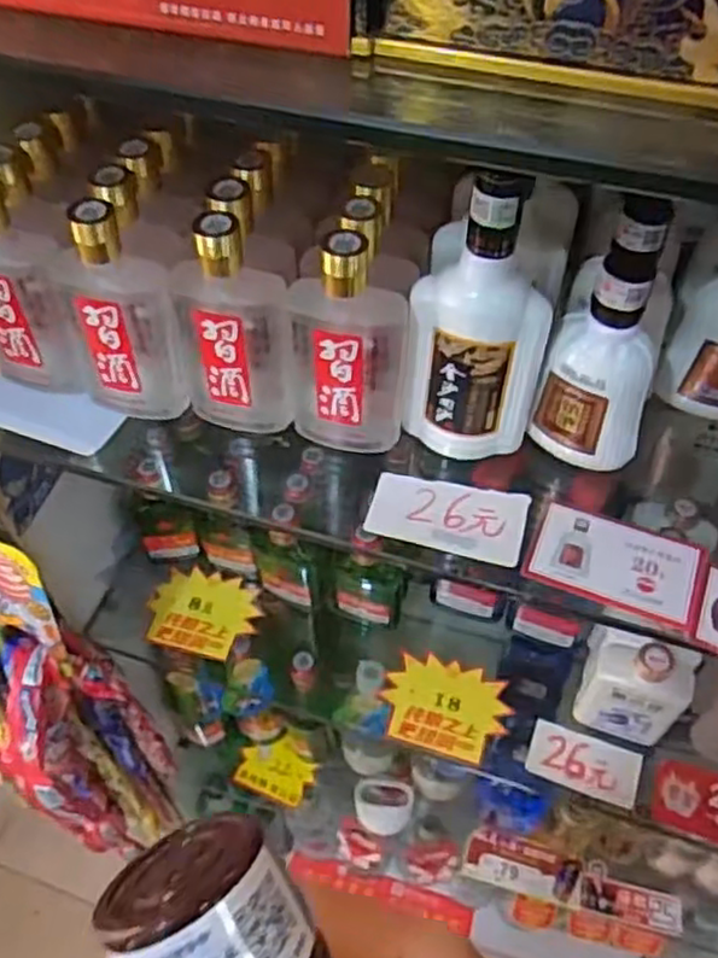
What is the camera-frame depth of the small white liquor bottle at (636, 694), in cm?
62.9
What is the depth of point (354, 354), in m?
0.435
